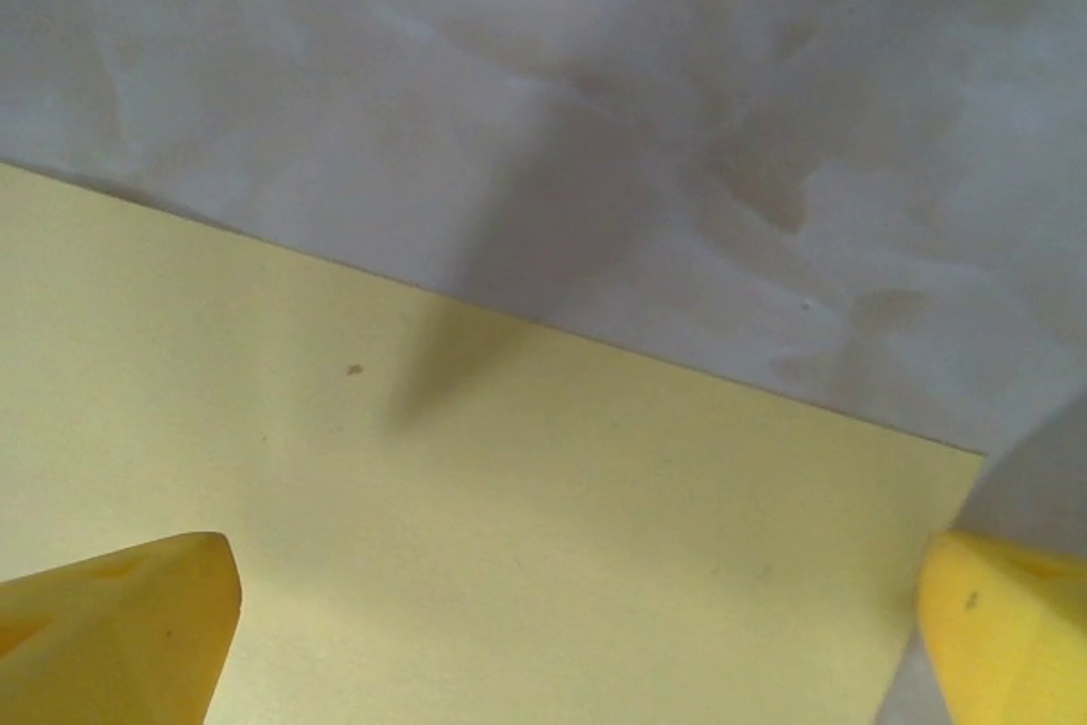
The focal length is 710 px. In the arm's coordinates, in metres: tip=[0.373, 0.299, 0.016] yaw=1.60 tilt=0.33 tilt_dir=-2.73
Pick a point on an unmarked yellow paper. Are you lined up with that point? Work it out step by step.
Unmarked yellow paper: pixel (491, 518)
Going straight down, the gripper lands at: (582, 549)
Error right in the image ≈ -0.013 m
Error up in the image ≈ 0.003 m
Image right, in the arm's axes = (cos(yaw), sin(yaw)) = (cos(1.60), sin(1.60)) = (-0.029, 1.000)
Image up, in the arm's axes = (-sin(yaw), cos(yaw)) = (-1.000, -0.029)
Move = error right × image right + error up × image up = -0.013 × (-0.029, 1.000) + 0.003 × (-1.000, -0.029) = (-0.003, -0.013) m
New position = tip + move = (0.373, 0.299) + (-0.003, -0.013) = (0.370, 0.286) m
Distance to move = √((-0.003)² + (-0.013)²) = 0.013 m
Lined up (within 0.02 m)? 0.013 < 0.02, so yes
